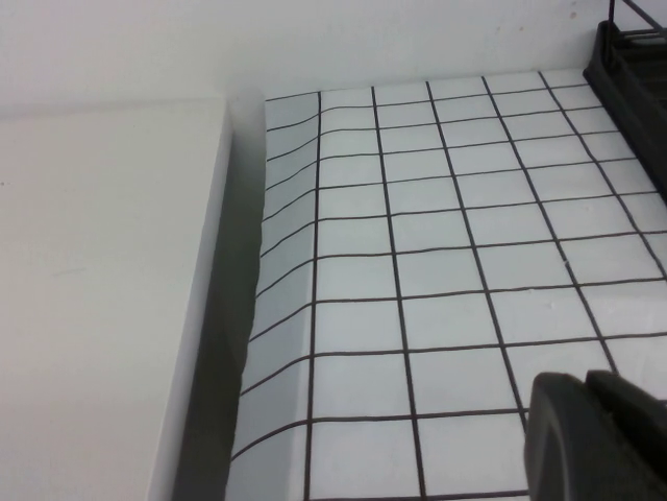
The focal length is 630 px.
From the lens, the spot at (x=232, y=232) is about 22.4 inches away.
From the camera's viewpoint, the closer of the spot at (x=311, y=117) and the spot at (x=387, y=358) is the spot at (x=387, y=358).
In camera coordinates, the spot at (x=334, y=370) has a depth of 11.5 inches.
